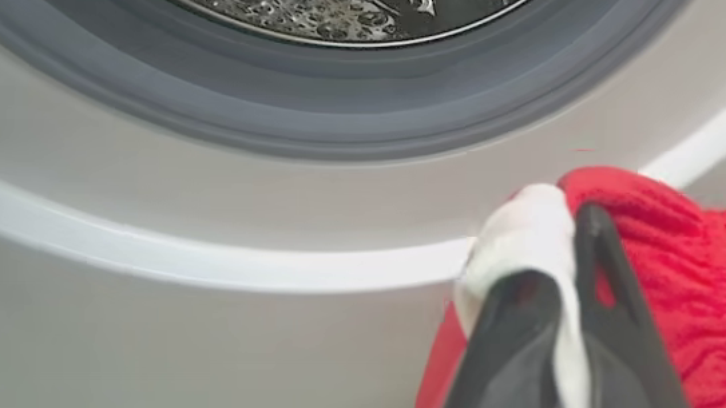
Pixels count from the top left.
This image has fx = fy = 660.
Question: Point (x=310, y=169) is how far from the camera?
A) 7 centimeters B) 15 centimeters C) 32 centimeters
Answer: C

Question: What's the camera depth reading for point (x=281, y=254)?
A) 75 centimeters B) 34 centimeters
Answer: B

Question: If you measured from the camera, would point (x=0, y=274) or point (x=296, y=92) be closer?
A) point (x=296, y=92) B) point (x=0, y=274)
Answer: A

